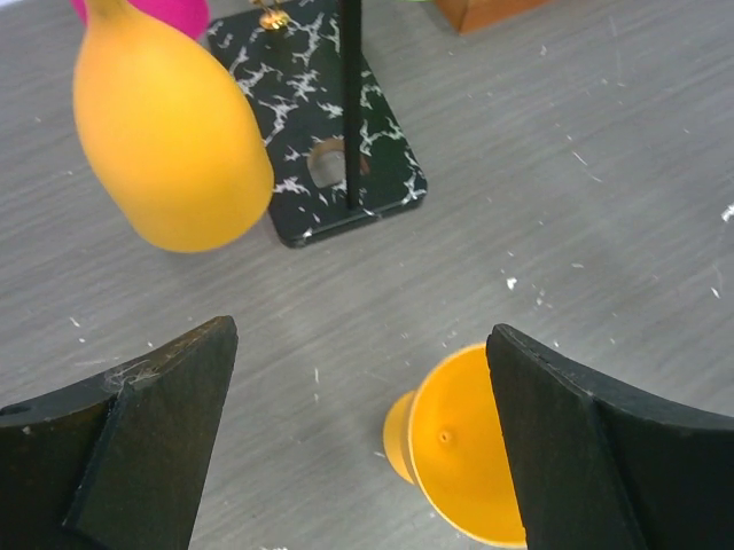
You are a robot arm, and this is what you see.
### How far is point (475,311) to point (520,448)?
A) 411 millimetres B) 271 millimetres
B

### Quick one: depth of point (520,448)?
A) 117 millimetres B) 33 millimetres C) 62 millimetres D) 220 millimetres
A

### Could you estimate how far point (599,221) is from the camera?
A) 415 millimetres B) 717 millimetres C) 240 millimetres D) 1239 millimetres
A

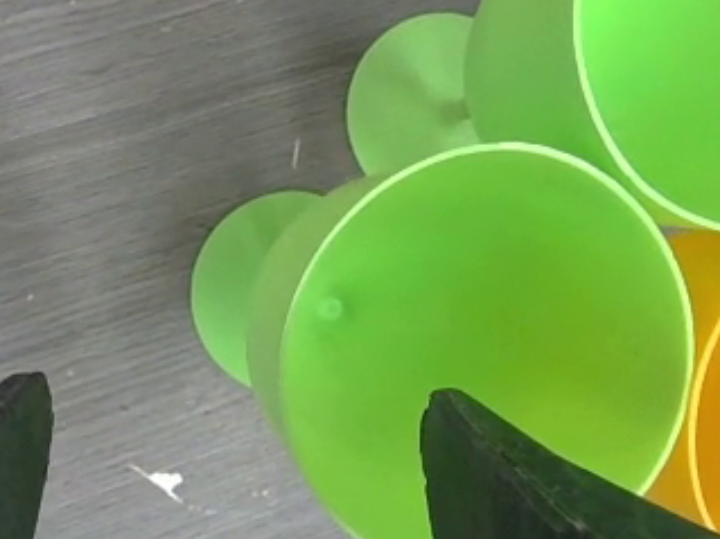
### How far is point (669,416) to point (285,246)?
A) 84 millimetres B) 38 millimetres C) 17 millimetres D) 8 millimetres
A

### Quick one: depth of point (285,246)?
A) 98 millimetres B) 187 millimetres C) 357 millimetres
B

### Could you estimate how far point (689,197) is from the camera?
A) 416 millimetres B) 109 millimetres C) 213 millimetres D) 814 millimetres
C

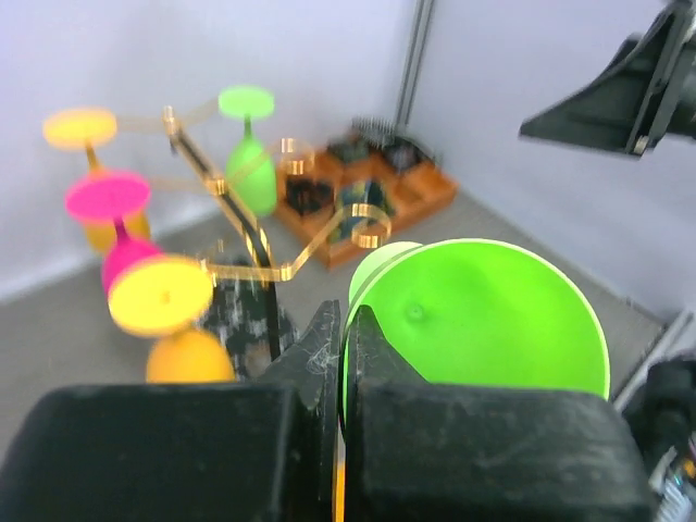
### How far is point (396,84) to point (45,111)?
A) 1511 millimetres B) 711 millimetres
B

### Quick one: depth of point (127,112)?
A) 388 millimetres B) 636 millimetres
B

### Could you estimate how far point (549,498) is from the camera?
A) 47 millimetres B) 30 millimetres
B

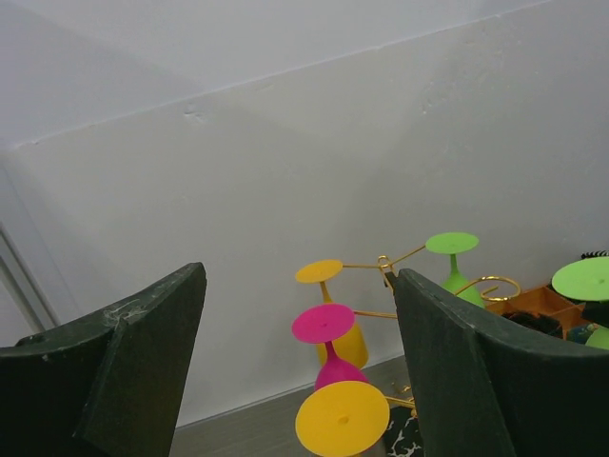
### How far is point (433,266) to point (408,290)?
A) 2962 millimetres B) 1393 millimetres C) 655 millimetres
C

### Quick one: depth of point (171,32)?
A) 1089 millimetres B) 563 millimetres
B

### Could you estimate how far point (154,372) is from the camera?
A) 100 millimetres B) 24 millimetres C) 205 millimetres D) 49 millimetres
A

